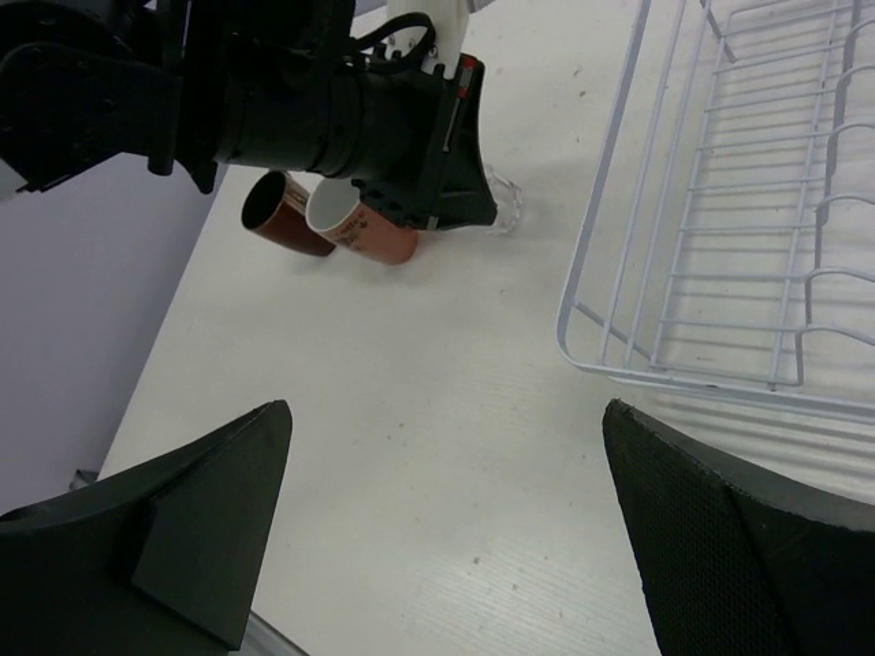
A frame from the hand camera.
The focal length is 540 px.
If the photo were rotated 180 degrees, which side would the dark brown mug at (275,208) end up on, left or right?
Right.
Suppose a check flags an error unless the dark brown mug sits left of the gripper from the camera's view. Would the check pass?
Yes.
